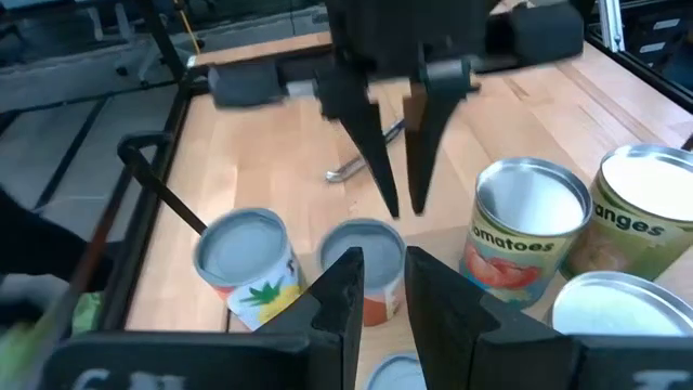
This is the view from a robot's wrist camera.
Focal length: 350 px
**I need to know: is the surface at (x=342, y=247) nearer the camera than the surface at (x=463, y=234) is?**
Yes.

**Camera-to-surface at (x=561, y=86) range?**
About 53.2 centimeters.

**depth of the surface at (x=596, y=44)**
About 60.8 centimeters.

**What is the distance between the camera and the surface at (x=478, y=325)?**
About 6.1 centimeters.

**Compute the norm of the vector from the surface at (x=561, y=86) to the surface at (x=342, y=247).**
About 47.0 centimeters.

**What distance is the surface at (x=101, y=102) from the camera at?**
About 270.2 centimeters.

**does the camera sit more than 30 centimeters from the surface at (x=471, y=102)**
Yes.

